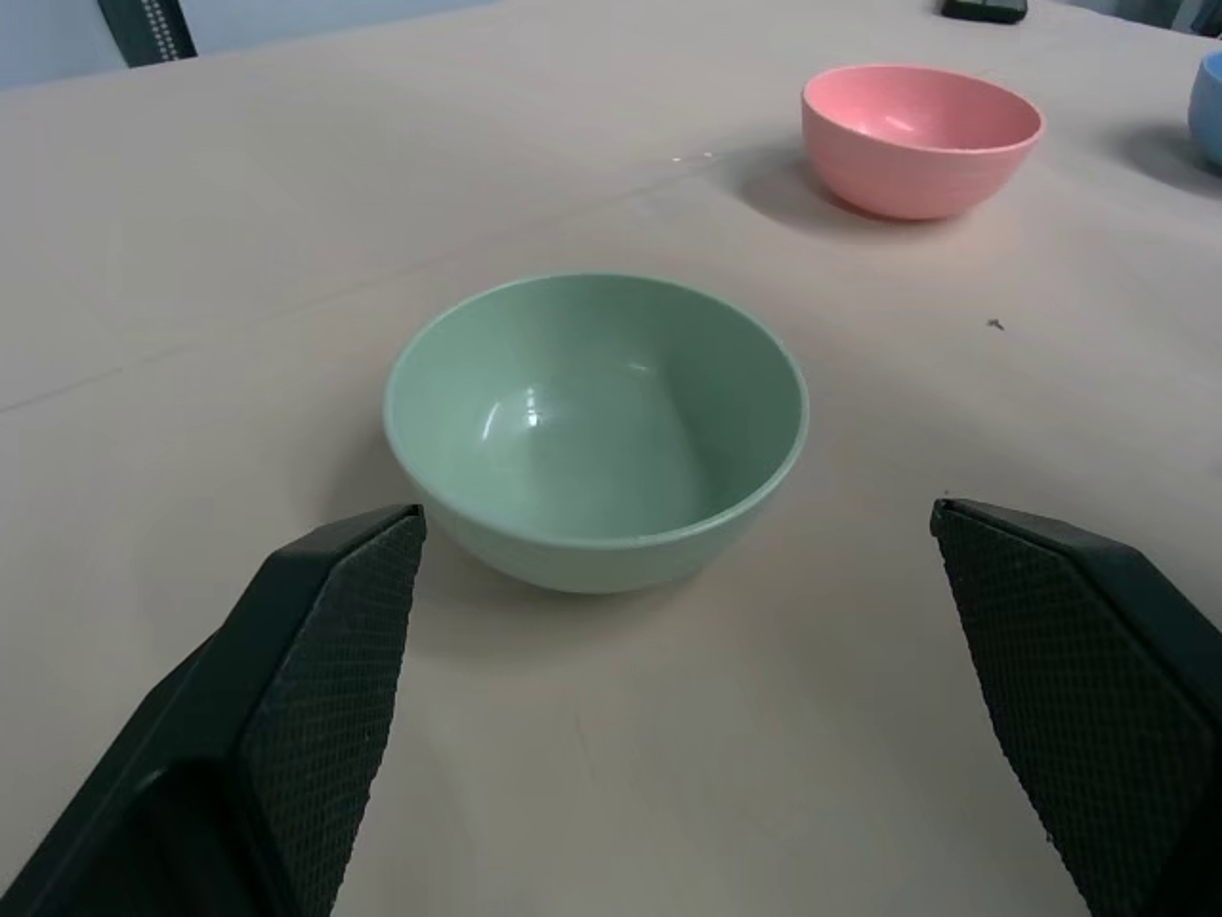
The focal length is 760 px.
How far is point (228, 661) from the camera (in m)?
0.06
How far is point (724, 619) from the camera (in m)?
0.23
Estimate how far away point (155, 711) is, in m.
0.06
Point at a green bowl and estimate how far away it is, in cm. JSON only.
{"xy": [596, 430], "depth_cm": 28.3}
